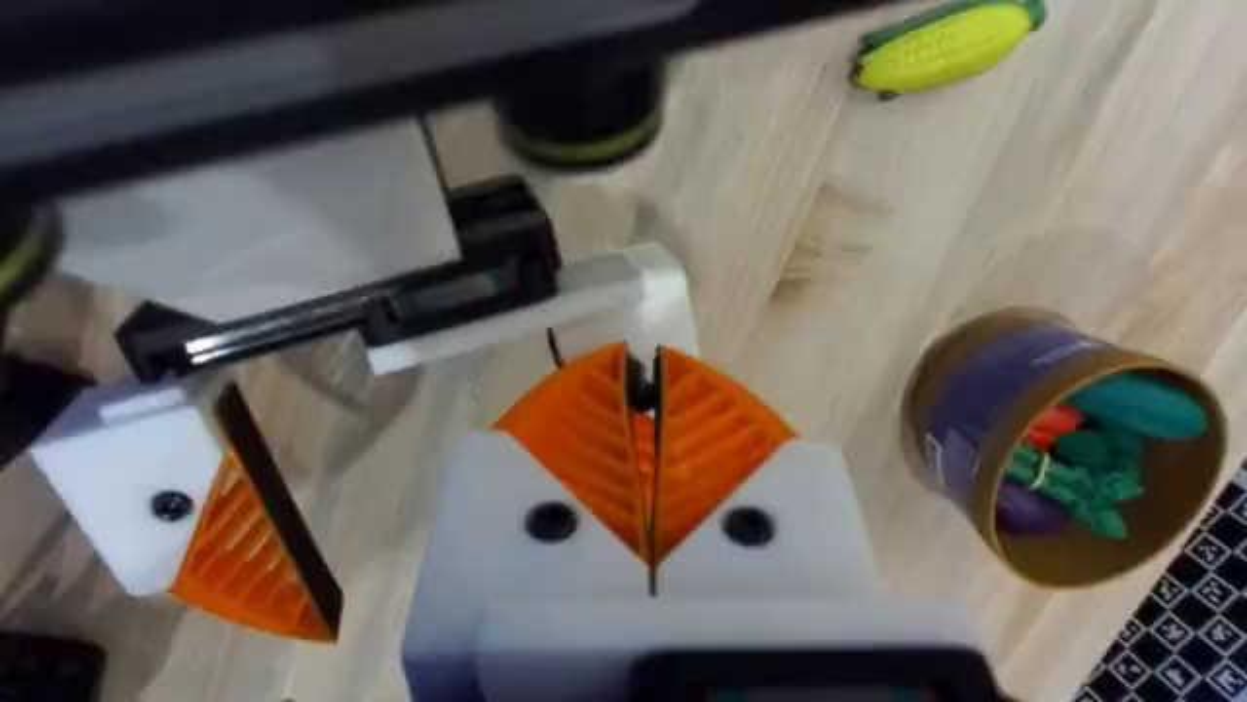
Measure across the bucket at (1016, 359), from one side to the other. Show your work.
Real size ≈ 11.7 cm
Opposite edges: (973, 523), (1141, 355)
Size in the image = √((1141 - 973)² + (523 - 355)²) = 238 px
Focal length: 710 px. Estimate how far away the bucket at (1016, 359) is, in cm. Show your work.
Depth = focal length · real size / size in the image = 710 · 11.7 / 238 = 34.9 cm
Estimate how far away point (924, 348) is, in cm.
44.1
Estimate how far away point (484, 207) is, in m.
0.193
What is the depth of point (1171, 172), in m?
0.429
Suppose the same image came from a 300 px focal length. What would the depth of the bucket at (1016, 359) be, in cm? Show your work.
Depth = focal length · real size / size in the image = 300 · 11.7 / 238 = 14.7 cm
